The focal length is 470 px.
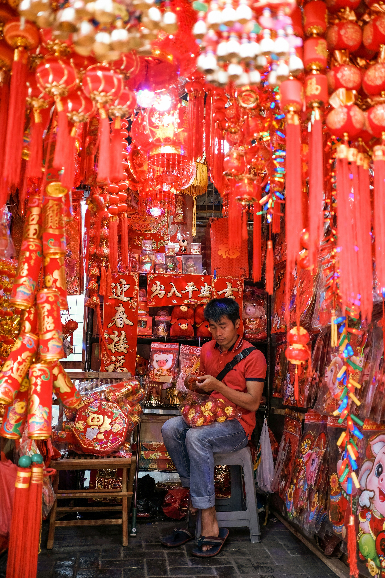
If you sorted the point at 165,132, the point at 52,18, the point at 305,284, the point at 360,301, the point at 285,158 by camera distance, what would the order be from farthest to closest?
the point at 305,284 → the point at 165,132 → the point at 285,158 → the point at 360,301 → the point at 52,18

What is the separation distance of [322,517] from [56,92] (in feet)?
7.66

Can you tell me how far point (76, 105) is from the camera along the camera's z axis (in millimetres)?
1214

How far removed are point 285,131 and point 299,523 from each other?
2.22 meters

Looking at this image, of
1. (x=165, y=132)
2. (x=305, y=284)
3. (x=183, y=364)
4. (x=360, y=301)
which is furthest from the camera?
(x=183, y=364)

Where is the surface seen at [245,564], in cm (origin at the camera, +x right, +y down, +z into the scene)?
(28, 145, 246)

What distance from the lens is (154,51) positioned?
1506mm

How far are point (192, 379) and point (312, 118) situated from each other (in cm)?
205

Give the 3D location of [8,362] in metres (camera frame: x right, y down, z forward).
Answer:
(-0.56, 0.22, 1.41)

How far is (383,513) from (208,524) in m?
1.13

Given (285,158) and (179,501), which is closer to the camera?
(285,158)

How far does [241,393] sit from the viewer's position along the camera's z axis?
112 inches

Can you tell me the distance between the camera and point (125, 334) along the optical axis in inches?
150

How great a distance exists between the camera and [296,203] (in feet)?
3.94

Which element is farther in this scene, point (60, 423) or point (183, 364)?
point (183, 364)

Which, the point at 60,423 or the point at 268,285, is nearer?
the point at 268,285

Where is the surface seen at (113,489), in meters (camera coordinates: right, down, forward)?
(-0.47, 1.19, 2.78)

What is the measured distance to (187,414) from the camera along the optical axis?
2.86 metres

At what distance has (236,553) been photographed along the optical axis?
8.58ft

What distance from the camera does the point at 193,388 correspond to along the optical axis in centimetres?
297

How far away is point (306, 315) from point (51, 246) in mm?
1728

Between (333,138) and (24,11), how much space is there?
2.91ft

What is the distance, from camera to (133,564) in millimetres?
2420
